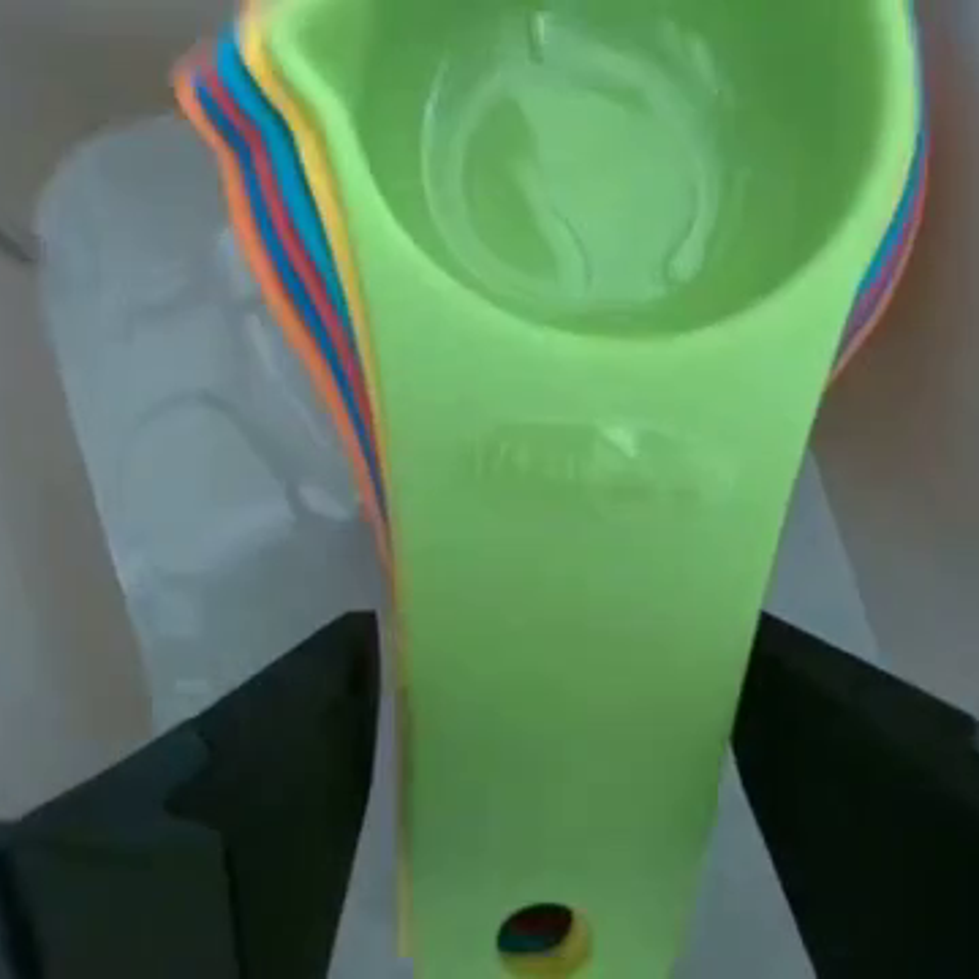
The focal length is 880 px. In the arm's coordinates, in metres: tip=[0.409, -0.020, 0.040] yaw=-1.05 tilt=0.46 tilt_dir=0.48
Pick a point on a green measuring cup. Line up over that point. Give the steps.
Green measuring cup: at (624, 161)
Spot straight below the gripper: (547, 645)
Error right in the image ≈ 0.006 m
Error up in the image ≈ 0.051 m
Image right, in the arm's axes = (cos(yaw), sin(yaw)) = (cos(-1.05), sin(-1.05)) = (0.498, -0.867)
Image up, in the arm's axes = (-sin(yaw), cos(yaw)) = (0.867, 0.498)
Move = error right · image right + error up · image up = 0.006 · (0.498, -0.867) + 0.051 · (0.867, 0.498) = (0.047, 0.020) m
New position = tip + move = (0.409, -0.020) + (0.047, 0.020) = (0.456, 0.000) m
Length of the move = √(0.047² + 0.020²) = 0.051 m
Lined up before the move (within 0.02 m)? 0.051 ≥ 0.02, so no
